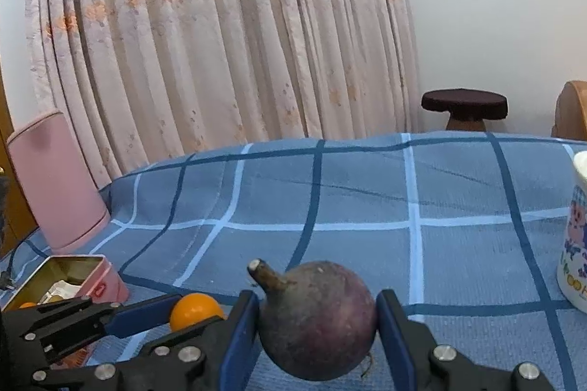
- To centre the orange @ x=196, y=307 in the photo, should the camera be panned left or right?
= left
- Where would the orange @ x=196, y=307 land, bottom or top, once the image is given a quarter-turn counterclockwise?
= bottom
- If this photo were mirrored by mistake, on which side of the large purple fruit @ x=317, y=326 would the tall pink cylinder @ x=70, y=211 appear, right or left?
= right
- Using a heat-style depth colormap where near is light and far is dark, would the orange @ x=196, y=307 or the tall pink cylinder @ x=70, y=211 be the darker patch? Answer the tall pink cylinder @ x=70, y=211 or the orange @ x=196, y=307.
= the tall pink cylinder
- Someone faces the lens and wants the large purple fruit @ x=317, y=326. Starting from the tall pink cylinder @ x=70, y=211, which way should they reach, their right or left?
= left
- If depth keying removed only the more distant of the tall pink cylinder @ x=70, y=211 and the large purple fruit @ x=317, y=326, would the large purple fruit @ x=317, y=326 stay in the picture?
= yes
